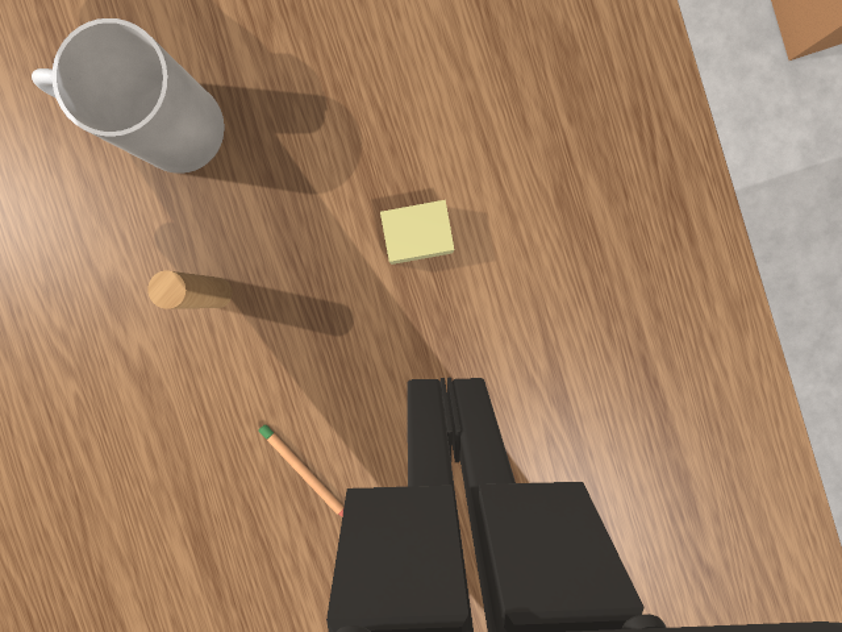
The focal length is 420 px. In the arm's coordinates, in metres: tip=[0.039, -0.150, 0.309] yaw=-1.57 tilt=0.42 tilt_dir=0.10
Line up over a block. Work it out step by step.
Block: at (417, 232)
Where the gripper would land: (432, 333)
Offset right in the image ≈ -0.011 m
Offset up in the image ≈ 0.082 m
Image right, in the arm's axes = (cos(yaw), sin(yaw)) = (cos(-1.57), sin(-1.57)) = (0.001, -1.000)
Image up, in the arm's axes = (-sin(yaw), cos(yaw)) = (1.000, 0.001)
Move = offset right · image right + offset up · image up = -0.011 · (0.001, -1.000) + 0.082 · (1.000, 0.001) = (0.082, 0.011) m
Goal = tip + move = (0.039, -0.150) + (0.082, 0.011) = (0.121, -0.139) m
Distance to move = √(0.082² + 0.011²) = 0.083 m
Lined up already (within 0.02 m)? 0.083 ≥ 0.02, so no
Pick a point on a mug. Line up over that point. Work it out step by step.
Mug: at (125, 90)
Where the gripper would land: (432, 333)
Offset right in the image ≈ -0.242 m
Offset up in the image ≈ 0.198 m
Image right, in the arm's axes = (cos(yaw), sin(yaw)) = (cos(-1.57), sin(-1.57)) = (0.001, -1.000)
Image up, in the arm's axes = (-sin(yaw), cos(yaw)) = (1.000, 0.001)
Move = offset right · image right + offset up · image up = -0.242 · (0.001, -1.000) + 0.198 · (1.000, 0.001) = (0.198, 0.242) m
Goal = tip + move = (0.039, -0.150) + (0.198, 0.242) = (0.237, 0.092) m
Distance to move = √(0.198² + 0.242²) = 0.313 m
Lined up already (within 0.02 m)? 0.313 ≥ 0.02, so no
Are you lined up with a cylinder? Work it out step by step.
Cylinder: at (188, 291)
Where the gripper would land: (432, 333)
Offset right in the image ≈ -0.171 m
Offset up in the image ≈ 0.035 m
Image right, in the arm's axes = (cos(yaw), sin(yaw)) = (cos(-1.57), sin(-1.57)) = (0.001, -1.000)
Image up, in the arm's axes = (-sin(yaw), cos(yaw)) = (1.000, 0.001)
Move = offset right · image right + offset up · image up = -0.171 · (0.001, -1.000) + 0.035 · (1.000, 0.001) = (0.035, 0.171) m
Goal = tip + move = (0.039, -0.150) + (0.035, 0.171) = (0.074, 0.021) m
Distance to move = √(0.035² + 0.171²) = 0.175 m
Lined up (within 0.02 m)? 0.175 ≥ 0.02, so no
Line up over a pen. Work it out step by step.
Pen: at (301, 469)
Where the gripper would land: (432, 333)
Offset right in the image ≈ -0.112 m
Offset up in the image ≈ -0.114 m
Image right, in the arm's axes = (cos(yaw), sin(yaw)) = (cos(-1.57), sin(-1.57)) = (0.001, -1.000)
Image up, in the arm's axes = (-sin(yaw), cos(yaw)) = (1.000, 0.001)
Move = offset right · image right + offset up · image up = -0.112 · (0.001, -1.000) + (-0.114) · (1.000, 0.001) = (-0.114, 0.112) m
Goal = tip + move = (0.039, -0.150) + (-0.114, 0.112) = (-0.075, -0.038) m
Distance to move = √((-0.114)² + 0.112²) = 0.160 m
Lined up already (within 0.02 m)? 0.160 ≥ 0.02, so no
